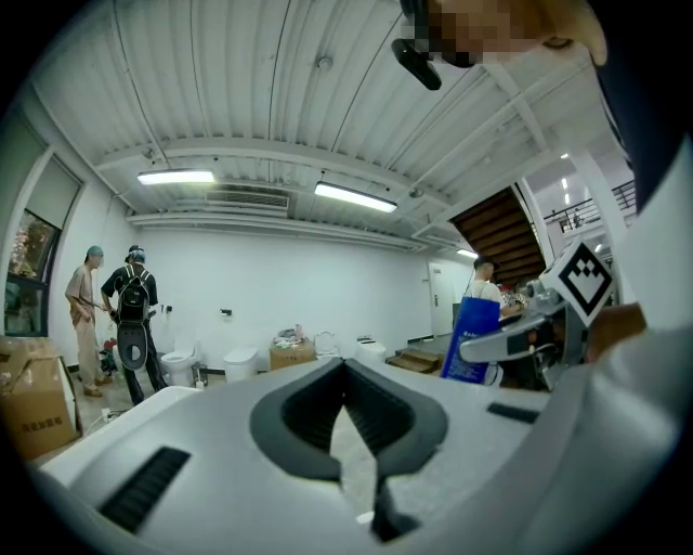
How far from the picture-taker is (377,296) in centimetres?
337.7

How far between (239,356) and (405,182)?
325.8 centimetres

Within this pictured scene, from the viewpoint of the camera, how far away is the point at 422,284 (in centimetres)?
393.1

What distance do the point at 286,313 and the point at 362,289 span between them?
5.018ft

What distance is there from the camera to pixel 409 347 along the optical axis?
11.070ft

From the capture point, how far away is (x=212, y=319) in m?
2.222

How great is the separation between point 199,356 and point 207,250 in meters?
1.752

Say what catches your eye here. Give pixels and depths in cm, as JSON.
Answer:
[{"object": "bottle", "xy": [472, 338], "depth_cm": 15.4}]

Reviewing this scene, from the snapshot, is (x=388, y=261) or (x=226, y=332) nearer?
(x=226, y=332)

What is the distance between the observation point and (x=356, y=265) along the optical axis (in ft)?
10.975

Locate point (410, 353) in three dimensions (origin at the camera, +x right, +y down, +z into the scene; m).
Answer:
(1.342, 1.547, 2.956)

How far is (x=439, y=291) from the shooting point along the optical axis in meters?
4.081

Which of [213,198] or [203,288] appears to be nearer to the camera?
[213,198]

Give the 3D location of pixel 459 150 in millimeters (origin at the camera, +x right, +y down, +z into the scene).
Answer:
(1385, -1518, 1411)

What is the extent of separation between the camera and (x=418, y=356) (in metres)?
2.746

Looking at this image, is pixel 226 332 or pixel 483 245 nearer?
pixel 226 332

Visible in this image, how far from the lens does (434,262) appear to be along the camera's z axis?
4.224 metres

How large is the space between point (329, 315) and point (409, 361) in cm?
177.9
